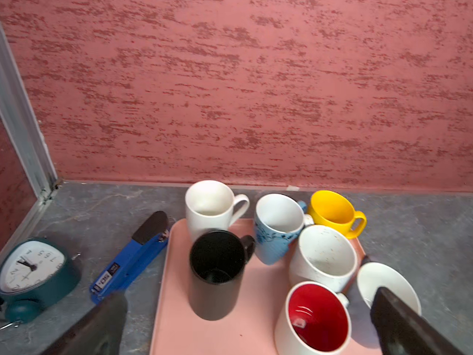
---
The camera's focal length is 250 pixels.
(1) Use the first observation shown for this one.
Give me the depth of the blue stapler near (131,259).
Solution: It's 38.6 cm away.
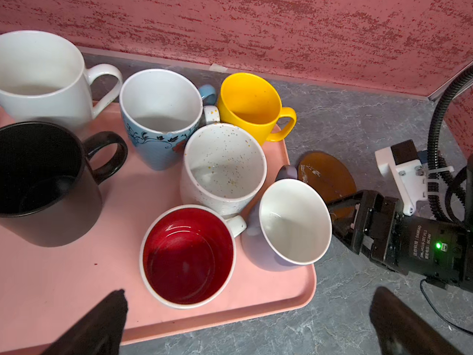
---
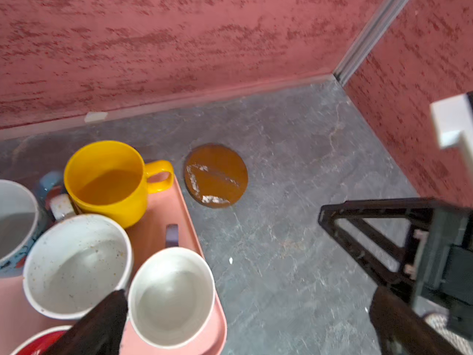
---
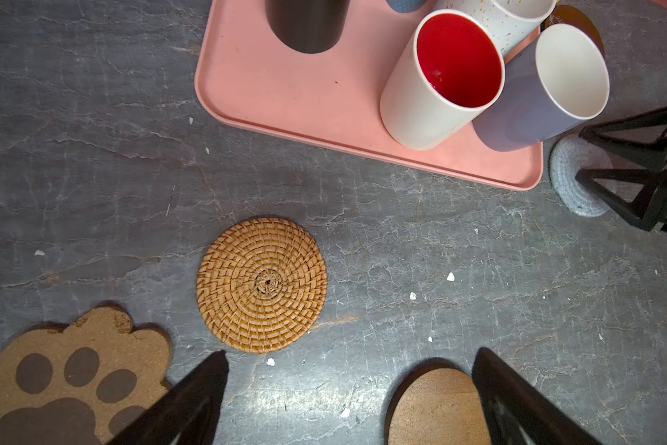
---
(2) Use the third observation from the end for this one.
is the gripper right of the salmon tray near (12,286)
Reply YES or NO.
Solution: YES
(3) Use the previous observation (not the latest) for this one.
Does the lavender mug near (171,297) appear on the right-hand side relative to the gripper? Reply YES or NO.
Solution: NO
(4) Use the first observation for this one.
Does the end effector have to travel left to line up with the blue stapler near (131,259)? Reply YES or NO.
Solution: YES
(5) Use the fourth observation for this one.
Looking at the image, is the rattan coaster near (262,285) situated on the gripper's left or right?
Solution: My answer: left.
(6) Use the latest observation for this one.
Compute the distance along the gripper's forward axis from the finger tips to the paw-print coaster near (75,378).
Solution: Approx. 5.4 cm.
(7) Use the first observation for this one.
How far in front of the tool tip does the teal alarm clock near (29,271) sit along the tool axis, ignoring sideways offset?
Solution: 18.2 cm forward.
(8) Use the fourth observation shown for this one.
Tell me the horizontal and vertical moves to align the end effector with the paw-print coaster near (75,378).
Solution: Shift it 19.5 cm left and 8.6 cm down.
